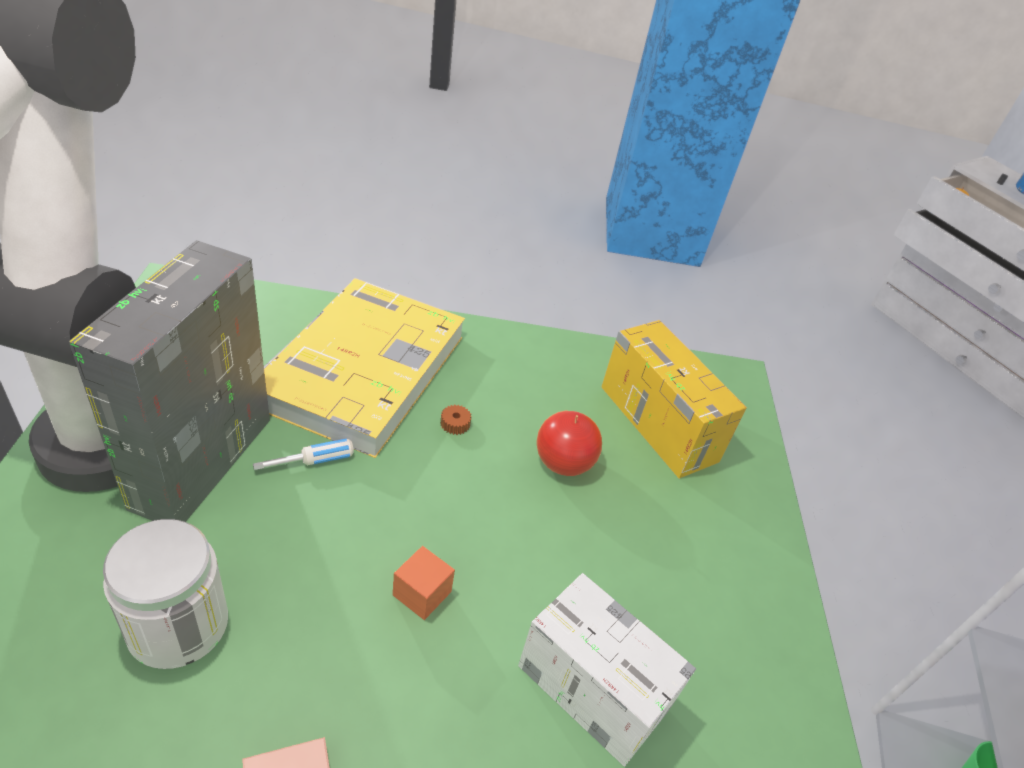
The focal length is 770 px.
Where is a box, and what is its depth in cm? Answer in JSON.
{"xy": [671, 398], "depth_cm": 86.1}
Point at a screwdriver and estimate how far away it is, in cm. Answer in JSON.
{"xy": [313, 454], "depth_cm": 81.5}
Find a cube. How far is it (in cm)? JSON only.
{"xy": [423, 582], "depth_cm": 69.9}
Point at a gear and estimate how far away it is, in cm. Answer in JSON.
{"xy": [455, 419], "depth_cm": 88.6}
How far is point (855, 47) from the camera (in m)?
3.372
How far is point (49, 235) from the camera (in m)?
0.615
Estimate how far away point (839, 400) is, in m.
2.053
